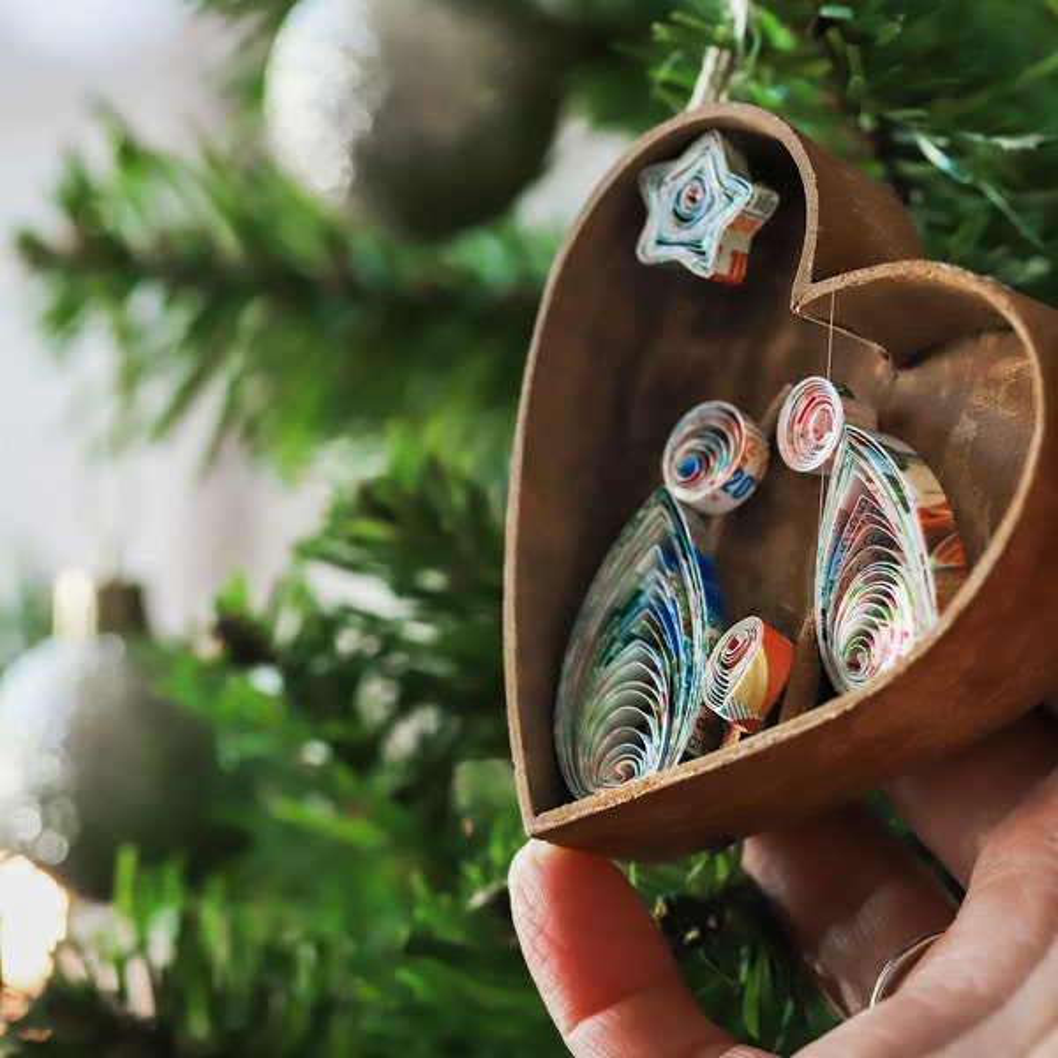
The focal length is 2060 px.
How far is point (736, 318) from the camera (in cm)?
31.3
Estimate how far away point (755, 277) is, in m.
0.31
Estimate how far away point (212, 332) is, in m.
0.44
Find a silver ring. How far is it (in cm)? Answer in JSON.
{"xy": [901, 965], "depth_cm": 28.3}
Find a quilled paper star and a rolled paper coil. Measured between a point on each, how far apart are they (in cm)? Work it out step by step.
Quilled paper star: pixel (704, 210), depth ≈ 29.4 cm
Rolled paper coil: pixel (639, 651), depth ≈ 29.8 cm
Difference across the image ≈ 6.4 cm
Depth difference = 29.8 − 29.4 = 0.4 cm
Total distance = √(difference across the image² + depth difference²) = √(6.4² + 0.4²) = 6.4 cm
